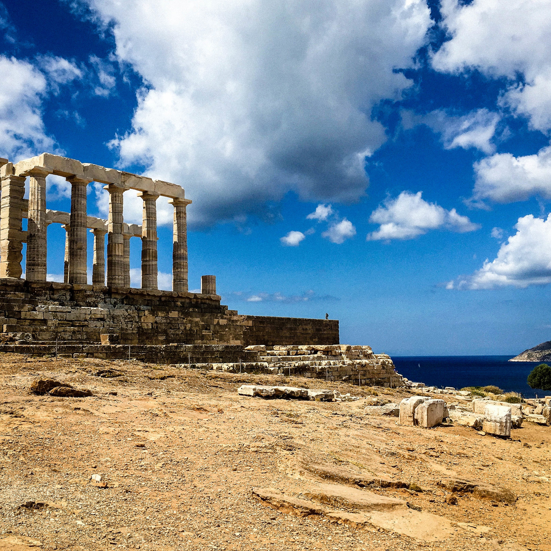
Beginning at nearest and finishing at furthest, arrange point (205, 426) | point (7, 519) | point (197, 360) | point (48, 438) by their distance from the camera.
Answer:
point (7, 519)
point (48, 438)
point (205, 426)
point (197, 360)

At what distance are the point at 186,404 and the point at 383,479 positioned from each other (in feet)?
14.5

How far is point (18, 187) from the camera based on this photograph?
66.8 ft

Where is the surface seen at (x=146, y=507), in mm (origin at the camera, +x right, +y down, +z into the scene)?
(-1338, 2407, 5367)

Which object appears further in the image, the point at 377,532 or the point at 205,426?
the point at 205,426

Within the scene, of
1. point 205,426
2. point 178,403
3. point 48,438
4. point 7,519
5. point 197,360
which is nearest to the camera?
point 7,519

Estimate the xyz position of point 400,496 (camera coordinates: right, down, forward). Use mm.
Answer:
(1645, 2907, 6859)

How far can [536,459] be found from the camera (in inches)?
390

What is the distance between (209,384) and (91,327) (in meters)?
7.58

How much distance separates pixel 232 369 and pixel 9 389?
8.34 metres

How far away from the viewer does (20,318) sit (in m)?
16.9

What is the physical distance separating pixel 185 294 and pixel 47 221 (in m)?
9.03

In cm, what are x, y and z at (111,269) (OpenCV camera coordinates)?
(-725, -27, 2283)

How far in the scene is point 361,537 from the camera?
551 cm

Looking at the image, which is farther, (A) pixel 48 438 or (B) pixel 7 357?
(B) pixel 7 357

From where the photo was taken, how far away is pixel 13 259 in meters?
20.0

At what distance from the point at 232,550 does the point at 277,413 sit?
5.48 m

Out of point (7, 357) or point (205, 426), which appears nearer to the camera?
point (205, 426)

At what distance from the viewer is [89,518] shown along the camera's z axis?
16.3 feet

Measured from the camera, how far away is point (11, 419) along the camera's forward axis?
7.44 metres

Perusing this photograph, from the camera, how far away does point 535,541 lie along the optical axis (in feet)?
20.4

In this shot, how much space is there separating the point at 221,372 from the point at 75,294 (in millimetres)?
7416

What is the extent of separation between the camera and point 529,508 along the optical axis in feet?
24.0
